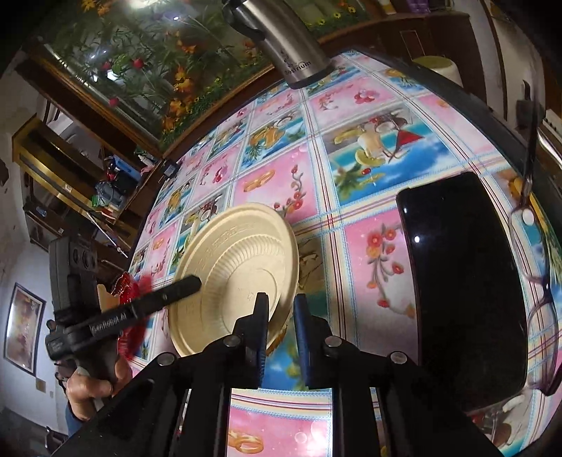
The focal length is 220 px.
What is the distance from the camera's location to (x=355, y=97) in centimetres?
26.2

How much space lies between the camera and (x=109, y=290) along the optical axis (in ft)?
10.253

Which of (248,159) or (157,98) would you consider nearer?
(248,159)

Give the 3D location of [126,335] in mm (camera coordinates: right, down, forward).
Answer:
(-258, 158, 278)

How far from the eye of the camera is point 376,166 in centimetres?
18.4

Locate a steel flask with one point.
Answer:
[299,46]

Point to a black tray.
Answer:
[464,281]

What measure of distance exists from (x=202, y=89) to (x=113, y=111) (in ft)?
2.420

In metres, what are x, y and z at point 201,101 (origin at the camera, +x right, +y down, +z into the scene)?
(-0.504, -0.935, 1.135)

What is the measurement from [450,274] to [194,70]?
1497 mm

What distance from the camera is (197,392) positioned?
2.00 inches

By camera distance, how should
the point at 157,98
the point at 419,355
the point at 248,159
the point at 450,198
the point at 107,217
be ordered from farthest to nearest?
the point at 107,217, the point at 157,98, the point at 248,159, the point at 450,198, the point at 419,355

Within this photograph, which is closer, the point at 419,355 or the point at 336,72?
the point at 419,355

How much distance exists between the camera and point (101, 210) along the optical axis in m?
1.669

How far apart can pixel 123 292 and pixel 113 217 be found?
77.25 inches

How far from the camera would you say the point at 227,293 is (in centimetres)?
21.5

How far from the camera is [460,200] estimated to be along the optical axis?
0.368 feet

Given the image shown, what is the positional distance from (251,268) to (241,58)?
1351 millimetres

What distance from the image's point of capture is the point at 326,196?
205 millimetres
